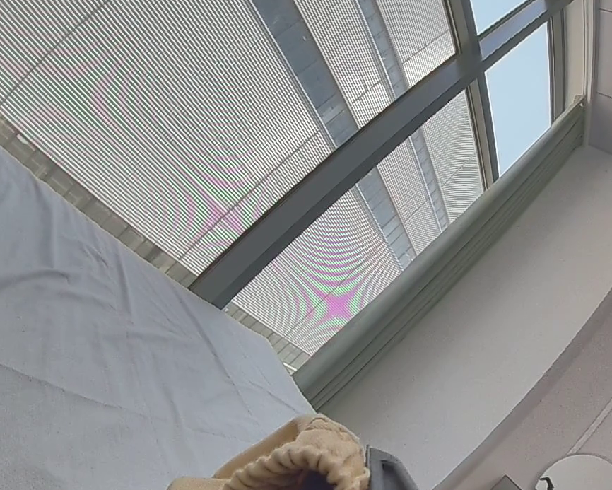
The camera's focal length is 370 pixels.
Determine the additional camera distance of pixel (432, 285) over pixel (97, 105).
105 centimeters
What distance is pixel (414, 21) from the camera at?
141 centimeters
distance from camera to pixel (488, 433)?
163 centimeters
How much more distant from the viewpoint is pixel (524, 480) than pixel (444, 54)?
34 centimeters
